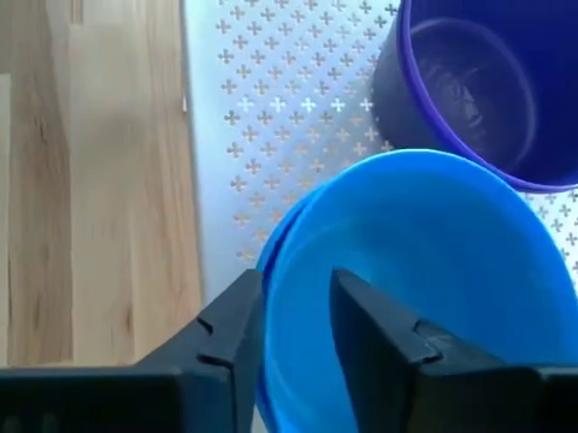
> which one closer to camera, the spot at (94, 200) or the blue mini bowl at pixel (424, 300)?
blue mini bowl at pixel (424, 300)
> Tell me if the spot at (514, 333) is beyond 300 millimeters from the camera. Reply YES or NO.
NO
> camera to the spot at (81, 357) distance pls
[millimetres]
272
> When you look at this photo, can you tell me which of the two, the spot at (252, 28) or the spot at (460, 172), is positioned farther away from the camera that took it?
spot at (252, 28)
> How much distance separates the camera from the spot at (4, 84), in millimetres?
289
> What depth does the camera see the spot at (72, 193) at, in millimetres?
289
